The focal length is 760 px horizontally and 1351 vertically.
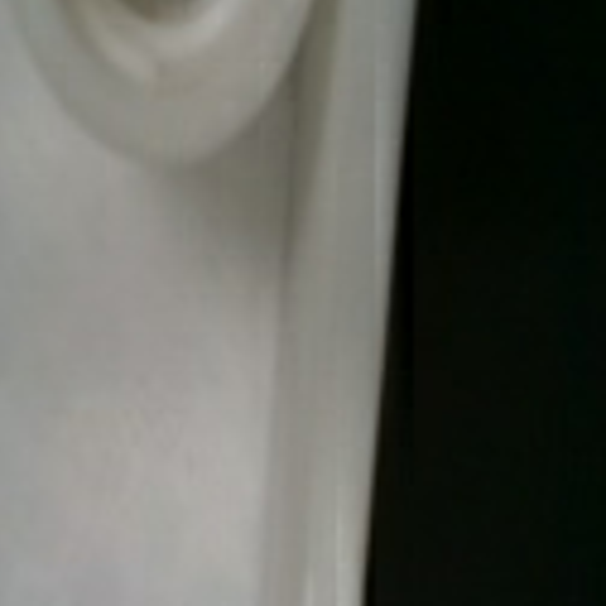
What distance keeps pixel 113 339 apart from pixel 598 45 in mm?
81

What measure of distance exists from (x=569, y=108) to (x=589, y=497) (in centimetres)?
3.4

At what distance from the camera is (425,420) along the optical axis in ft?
0.376

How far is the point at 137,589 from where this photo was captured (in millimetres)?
127

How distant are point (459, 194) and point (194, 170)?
43 mm

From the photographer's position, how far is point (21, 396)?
11.8 cm

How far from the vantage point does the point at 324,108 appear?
0.378 feet

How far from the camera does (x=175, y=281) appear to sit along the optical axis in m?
0.118

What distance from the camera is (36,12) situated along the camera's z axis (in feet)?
0.342

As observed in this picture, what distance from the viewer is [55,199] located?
0.372ft

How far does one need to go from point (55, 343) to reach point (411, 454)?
0.184ft

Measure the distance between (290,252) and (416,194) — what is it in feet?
0.070

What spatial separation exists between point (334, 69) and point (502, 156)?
0.030m

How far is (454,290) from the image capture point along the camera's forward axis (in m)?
0.121

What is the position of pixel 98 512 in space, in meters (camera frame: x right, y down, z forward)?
(-0.034, 0.020, 0.124)

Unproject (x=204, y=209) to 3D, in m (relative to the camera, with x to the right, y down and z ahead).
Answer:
(-0.015, -0.008, 0.117)

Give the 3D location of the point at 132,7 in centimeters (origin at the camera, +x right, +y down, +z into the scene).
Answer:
(-2.5, -2.5, 11.1)

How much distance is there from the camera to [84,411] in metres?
0.120
